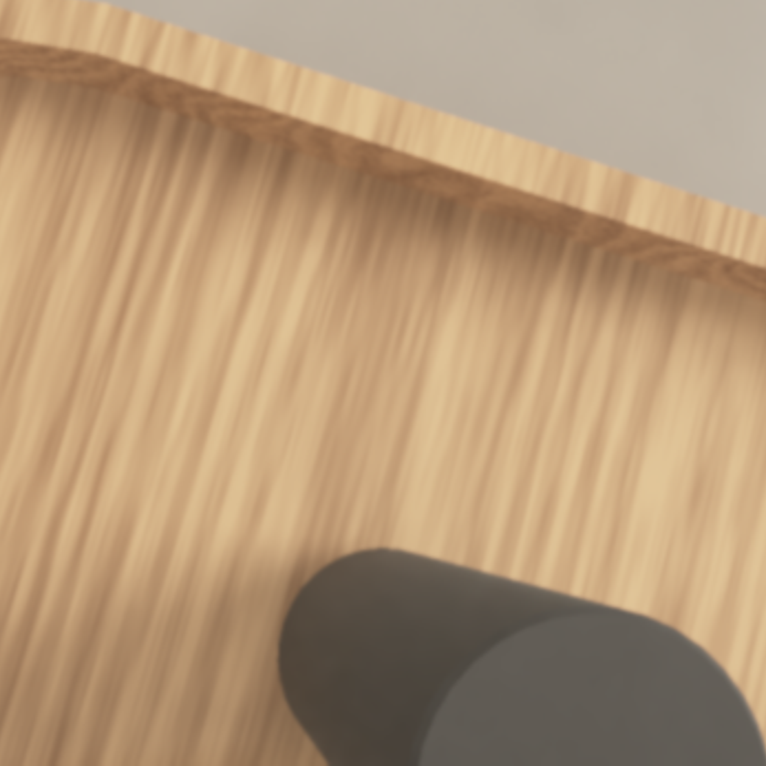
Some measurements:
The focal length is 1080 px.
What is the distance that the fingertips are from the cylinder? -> about 6.5 cm
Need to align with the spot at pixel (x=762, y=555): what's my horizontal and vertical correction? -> right by 8.7 cm / up by 0.8 cm
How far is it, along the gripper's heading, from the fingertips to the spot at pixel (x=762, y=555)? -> about 2.7 cm
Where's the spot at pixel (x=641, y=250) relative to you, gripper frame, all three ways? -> right by 6.8 cm / up by 5.0 cm / forward by 4.3 cm
